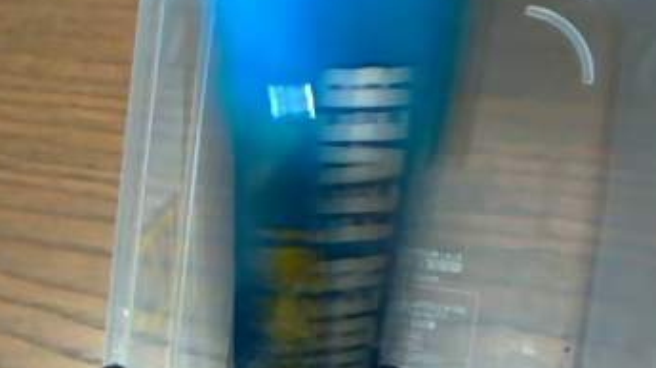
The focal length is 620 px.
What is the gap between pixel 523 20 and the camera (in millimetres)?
210

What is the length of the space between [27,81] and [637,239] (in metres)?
0.22

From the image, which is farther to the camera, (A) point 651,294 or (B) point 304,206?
(A) point 651,294

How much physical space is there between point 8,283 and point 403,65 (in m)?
0.19

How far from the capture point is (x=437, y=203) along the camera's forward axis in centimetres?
21.4

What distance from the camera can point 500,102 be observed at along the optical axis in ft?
0.69

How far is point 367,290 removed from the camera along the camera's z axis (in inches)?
3.47

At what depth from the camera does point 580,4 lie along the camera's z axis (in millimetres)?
210

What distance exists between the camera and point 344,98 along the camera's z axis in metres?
0.09

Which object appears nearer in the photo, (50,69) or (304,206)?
(304,206)

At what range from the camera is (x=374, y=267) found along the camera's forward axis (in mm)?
89

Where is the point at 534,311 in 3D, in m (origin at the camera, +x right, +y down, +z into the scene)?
(0.067, 0.042, 0.214)

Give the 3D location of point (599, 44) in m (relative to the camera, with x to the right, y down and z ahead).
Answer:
(0.086, -0.045, 0.210)

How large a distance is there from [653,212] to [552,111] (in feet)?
0.15

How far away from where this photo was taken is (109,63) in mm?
215

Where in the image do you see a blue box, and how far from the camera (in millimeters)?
(327,229), 86 millimeters

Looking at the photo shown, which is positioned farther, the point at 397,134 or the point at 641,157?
the point at 641,157

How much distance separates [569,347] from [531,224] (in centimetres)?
4.3
